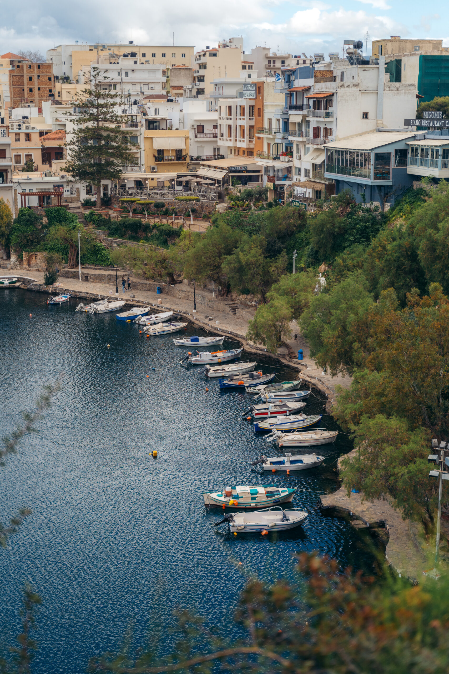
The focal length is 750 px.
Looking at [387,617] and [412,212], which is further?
[412,212]

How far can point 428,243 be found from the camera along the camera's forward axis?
1706 inches

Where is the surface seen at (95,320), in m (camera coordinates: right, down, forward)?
(-11.84, -1.53, 69.19)

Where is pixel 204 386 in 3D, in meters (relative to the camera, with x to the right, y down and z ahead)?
(-1.41, 3.41, 52.41)

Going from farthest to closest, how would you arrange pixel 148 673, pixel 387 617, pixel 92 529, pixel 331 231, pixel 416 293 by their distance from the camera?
pixel 331 231
pixel 416 293
pixel 92 529
pixel 148 673
pixel 387 617

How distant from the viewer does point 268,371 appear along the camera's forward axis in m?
53.7

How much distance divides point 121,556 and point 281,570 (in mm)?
6793

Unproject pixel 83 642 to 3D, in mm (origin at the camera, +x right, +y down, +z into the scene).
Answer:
(-4993, 10830, 26766)

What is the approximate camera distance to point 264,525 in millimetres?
33531

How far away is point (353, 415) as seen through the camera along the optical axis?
3522 centimetres

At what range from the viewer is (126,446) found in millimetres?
42844

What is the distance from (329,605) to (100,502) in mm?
29360

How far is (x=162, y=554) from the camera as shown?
1261 inches

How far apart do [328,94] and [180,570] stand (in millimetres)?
50114

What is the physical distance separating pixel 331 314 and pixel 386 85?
30.3m

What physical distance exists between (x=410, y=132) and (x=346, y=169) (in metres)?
5.98

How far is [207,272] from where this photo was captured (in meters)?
67.4

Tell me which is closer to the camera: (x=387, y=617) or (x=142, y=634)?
(x=387, y=617)

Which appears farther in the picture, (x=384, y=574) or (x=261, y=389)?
(x=261, y=389)

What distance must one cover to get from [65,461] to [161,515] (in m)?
8.16

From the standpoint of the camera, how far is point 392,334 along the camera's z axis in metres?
33.2

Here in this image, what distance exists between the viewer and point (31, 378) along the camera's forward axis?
53656 millimetres

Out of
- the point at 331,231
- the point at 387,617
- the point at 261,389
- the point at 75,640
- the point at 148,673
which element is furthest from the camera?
the point at 331,231
